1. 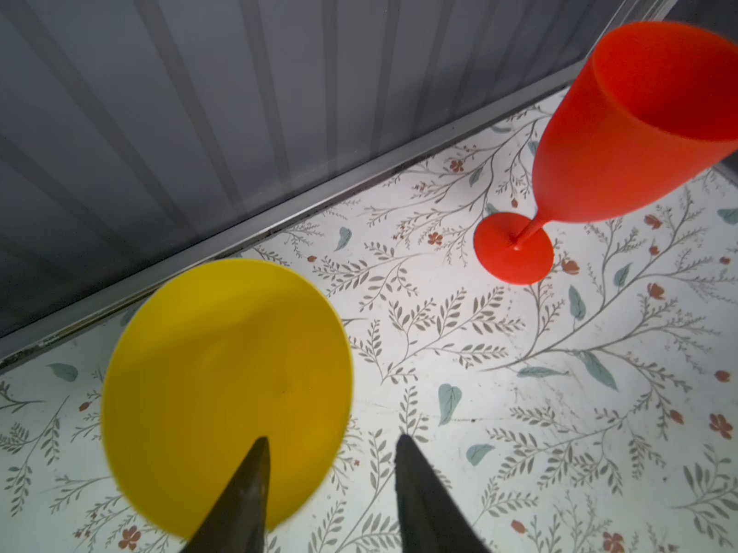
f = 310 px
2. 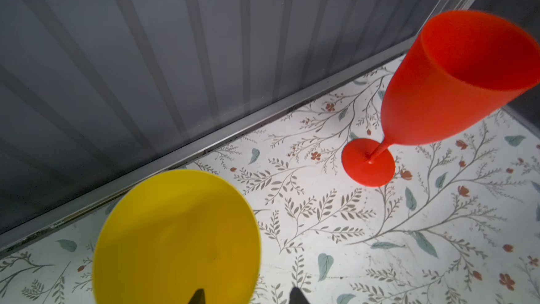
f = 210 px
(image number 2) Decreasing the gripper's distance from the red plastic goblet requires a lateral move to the right.
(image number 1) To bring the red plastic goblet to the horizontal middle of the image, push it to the left.
